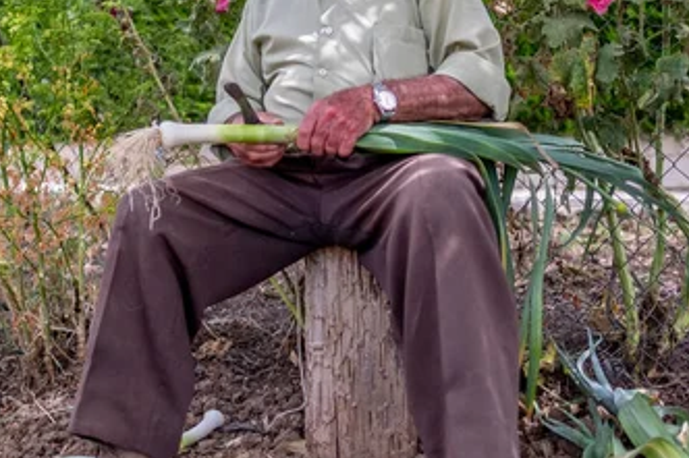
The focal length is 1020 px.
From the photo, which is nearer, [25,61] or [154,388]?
[154,388]

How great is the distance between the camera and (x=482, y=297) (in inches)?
75.5

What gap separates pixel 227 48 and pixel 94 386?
3.55 feet

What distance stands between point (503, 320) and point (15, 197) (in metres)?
1.47

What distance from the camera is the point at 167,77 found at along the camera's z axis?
3.04 meters

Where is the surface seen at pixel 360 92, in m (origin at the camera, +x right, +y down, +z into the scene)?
(0.03, -0.30, 2.22)

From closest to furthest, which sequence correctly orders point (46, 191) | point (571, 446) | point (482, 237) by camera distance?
point (482, 237) → point (571, 446) → point (46, 191)

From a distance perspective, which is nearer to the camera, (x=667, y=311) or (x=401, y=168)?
(x=401, y=168)

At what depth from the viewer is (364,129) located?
2178 millimetres

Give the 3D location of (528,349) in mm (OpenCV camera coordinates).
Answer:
(409, 267, 2321)

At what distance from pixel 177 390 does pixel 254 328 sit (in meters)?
0.99

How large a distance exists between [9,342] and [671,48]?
84.6 inches

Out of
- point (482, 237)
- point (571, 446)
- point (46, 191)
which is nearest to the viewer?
point (482, 237)

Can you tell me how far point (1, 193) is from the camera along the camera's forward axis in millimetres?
2687

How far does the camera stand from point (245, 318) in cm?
326

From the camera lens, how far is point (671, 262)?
123 inches

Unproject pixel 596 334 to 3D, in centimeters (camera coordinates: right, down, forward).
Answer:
(68, 28, 282)

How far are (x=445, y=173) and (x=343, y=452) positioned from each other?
696 mm

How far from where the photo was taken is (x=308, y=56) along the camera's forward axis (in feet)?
7.99

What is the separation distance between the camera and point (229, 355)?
9.95ft

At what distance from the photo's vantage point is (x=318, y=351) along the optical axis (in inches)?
91.0

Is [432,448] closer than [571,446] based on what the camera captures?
Yes

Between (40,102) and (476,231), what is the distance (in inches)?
54.5
